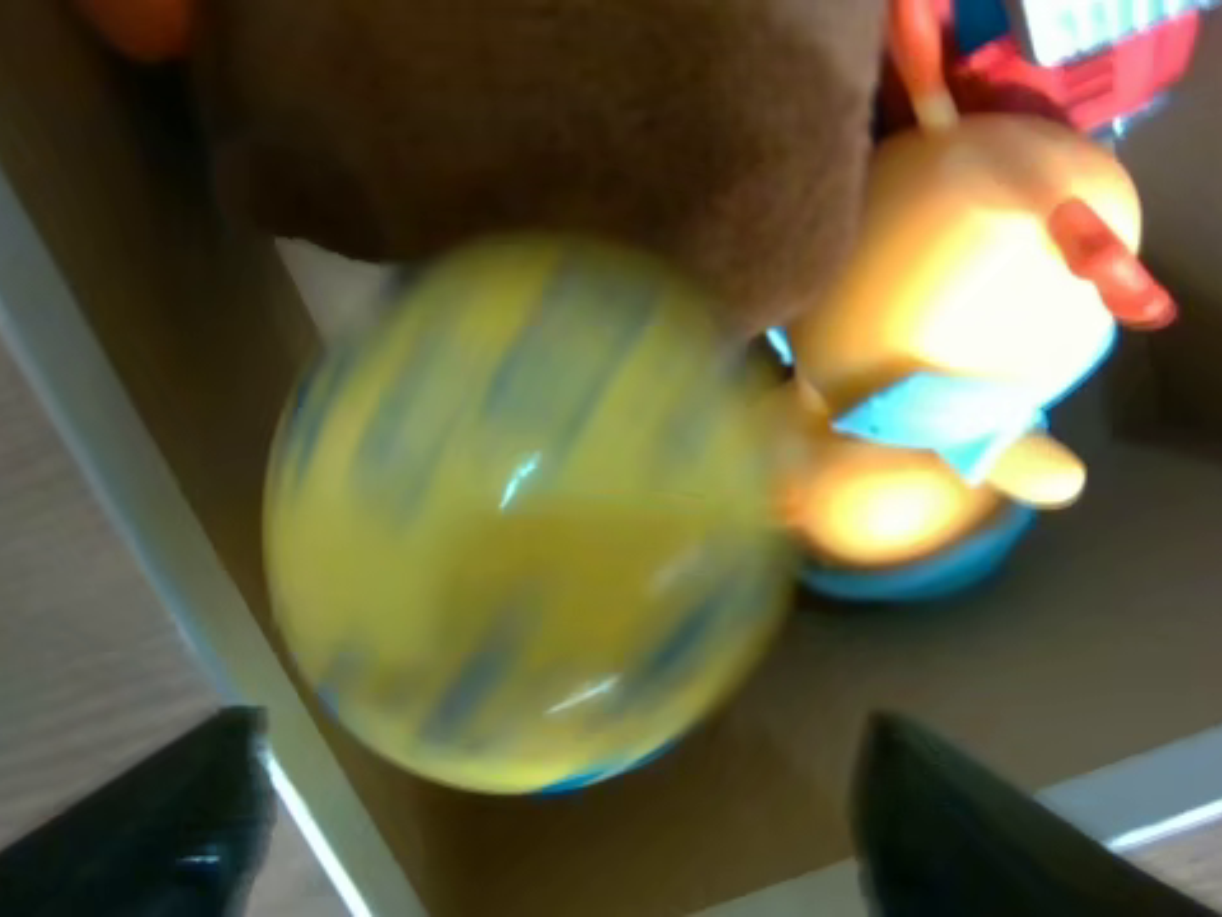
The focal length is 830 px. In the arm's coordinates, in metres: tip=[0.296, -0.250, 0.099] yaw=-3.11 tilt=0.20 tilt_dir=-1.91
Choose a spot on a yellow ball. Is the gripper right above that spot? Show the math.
Yellow ball: pixel (528, 559)
Spot straight below the gripper: (511, 477)
Gap right in the image ≈ -0.001 m
Gap up in the image ≈ 0.024 m, ignoring height (the point only appears below the landing spot because of the viewpoint)
Image right, in the arm's axes = (cos(yaw), sin(yaw)) = (cos(-3.11), sin(-3.11)) = (-1.000, -0.032)
Image up, in the arm's axes = (-sin(yaw), cos(yaw)) = (0.032, -1.000)
Move = gap right × image right + gap up × image up = -0.001 × (-1.000, -0.032) + 0.024 × (0.032, -1.000) = (0.002, -0.024) m
New position = tip + move = (0.296, -0.250) + (0.002, -0.024) = (0.298, -0.274) m
Length of the move = √(0.002² + (-0.024)²) = 0.024 m
Lined up (within 0.02 m)? 0.024 ≥ 0.02, so no
